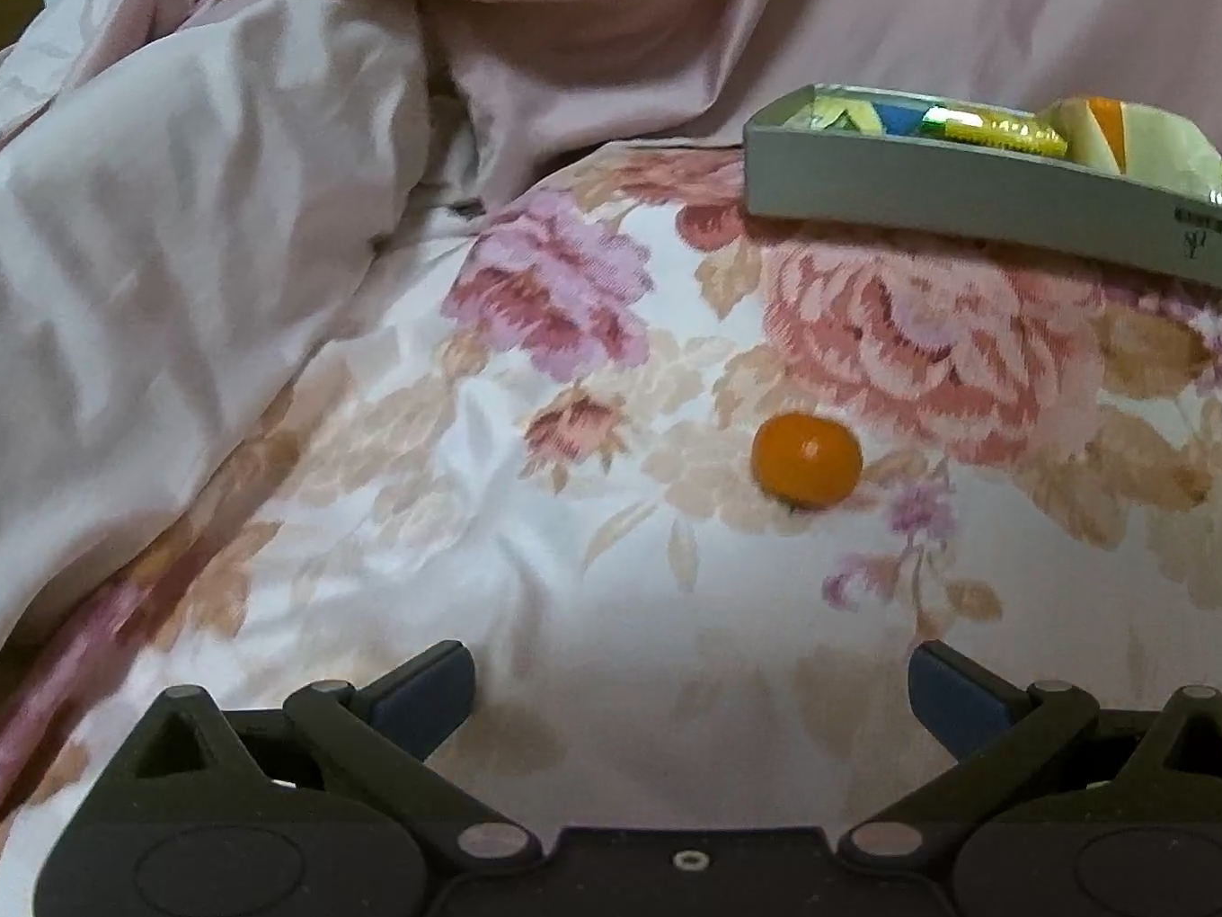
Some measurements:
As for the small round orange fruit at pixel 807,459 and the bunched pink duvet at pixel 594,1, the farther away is the bunched pink duvet.
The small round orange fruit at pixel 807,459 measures 1.5 inches across.
